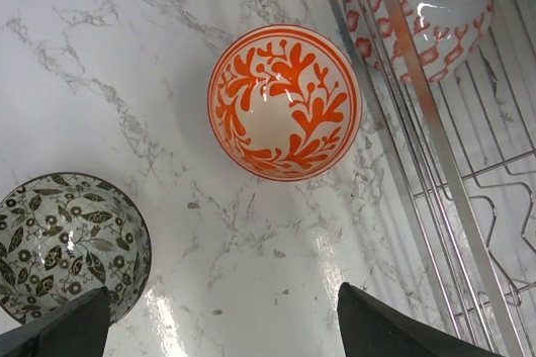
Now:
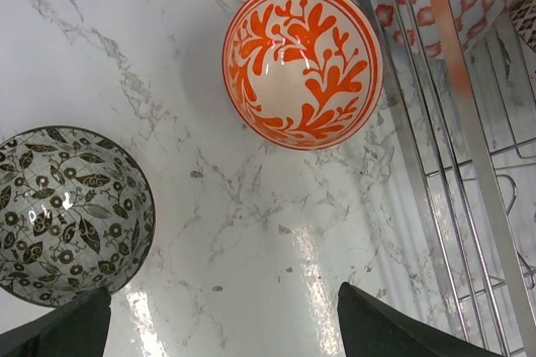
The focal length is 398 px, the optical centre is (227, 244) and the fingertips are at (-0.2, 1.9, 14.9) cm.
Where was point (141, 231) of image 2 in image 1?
[140, 262]
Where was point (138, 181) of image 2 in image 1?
[135, 218]
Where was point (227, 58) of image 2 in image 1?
[212, 100]
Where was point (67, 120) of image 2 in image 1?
[70, 165]
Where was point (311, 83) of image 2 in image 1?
[298, 114]
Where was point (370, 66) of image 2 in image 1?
[350, 97]
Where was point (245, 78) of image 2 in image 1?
[233, 115]
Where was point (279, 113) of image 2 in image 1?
[268, 145]
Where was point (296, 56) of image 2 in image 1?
[282, 90]
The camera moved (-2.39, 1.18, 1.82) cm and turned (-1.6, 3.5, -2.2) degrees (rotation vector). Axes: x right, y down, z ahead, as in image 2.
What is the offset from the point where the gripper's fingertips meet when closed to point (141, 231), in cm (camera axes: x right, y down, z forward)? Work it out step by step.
Match in image 1: (140, 262)
Lens distortion: small
Corrected for the turn = (140, 262) rotated by (1.6, -3.5, 2.2) degrees = (114, 247)
Parallax in x = 114 - 141 = -27 px
Pixels from centre = 114 - 227 = -113 px
Depth = (focal length * move right - pixels from centre * move ahead) / parallax = (398 * (-2.39) - (-113) * 1.82) / (-27) = (-951.22 - (-205.66)) / (-27) = -745.56 / (-27) = 27.6 cm
Right of the camera = (x - centre x) * depth / focal length = (141 - 227) * 27.6 / 398 = -6.0 cm
Down from the camera = (y - centre y) * depth / focal length = (231 - 244) * 27.6 / 398 = -0.9 cm
From the fingertips = (right, down, depth) - fingertips = (-6.0, -0.9, 27.6) - (-0.2, 1.9, 14.9) = (-5.8, -2.8, 12.7) cm
Would closing now pinch that exact spot? no
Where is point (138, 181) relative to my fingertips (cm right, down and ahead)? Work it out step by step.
Match in image 1: (135, 218)
Lens distortion: small
Corrected for the turn = (135, 218) rotated by (1.6, -3.5, 2.2) degrees = (110, 202)
Parallax in x = 110 - 138 = -28 px
Pixels from centre = 110 - 227 = -117 px
Depth = (focal length * move right - pixels from centre * move ahead) / parallax = (398 * (-2.39) - (-117) * 1.82) / (-28) = (-951.22 - (-212.94)) / (-28) = -738.28 / (-28) = 26.4 cm
Right of the camera = (x - centre x) * depth / focal length = (138 - 227) * 26.4 / 398 = -5.9 cm
Down from the camera = (y - centre y) * depth / focal length = (181 - 244) * 26.4 / 398 = -4.2 cm
From the fingertips = (right, down, depth) - fingertips = (-5.9, -4.2, 26.4) - (-0.2, 1.9, 14.9) = (-5.7, -6.1, 11.5) cm
Would closing now pinch that exact spot? no
